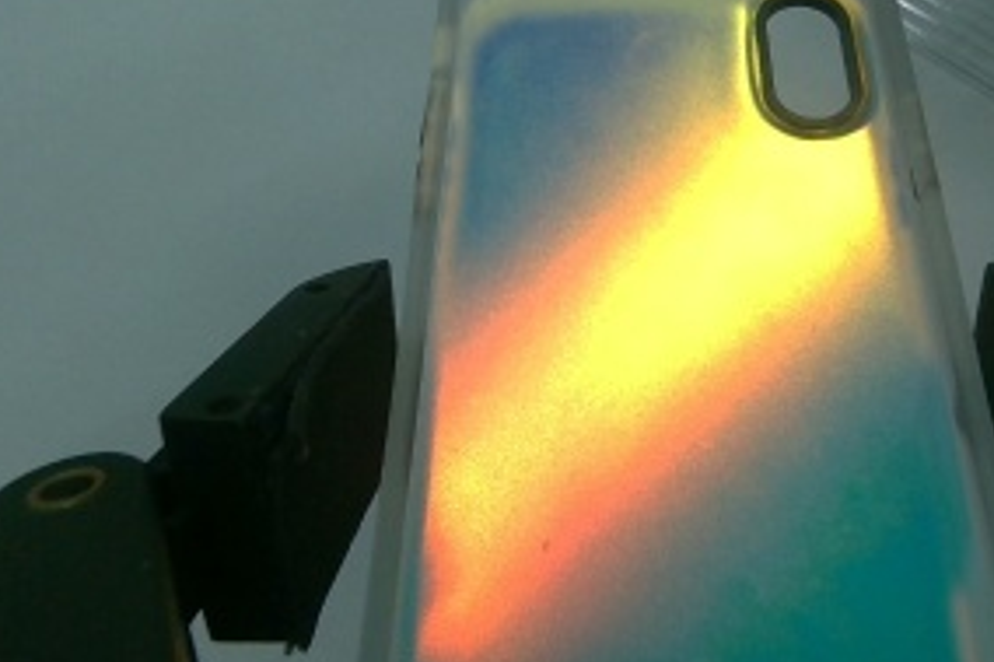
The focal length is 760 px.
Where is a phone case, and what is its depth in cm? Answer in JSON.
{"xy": [694, 516], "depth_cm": 7.9}
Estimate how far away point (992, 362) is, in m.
0.094
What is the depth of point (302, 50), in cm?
23.9
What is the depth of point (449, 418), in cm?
8.4
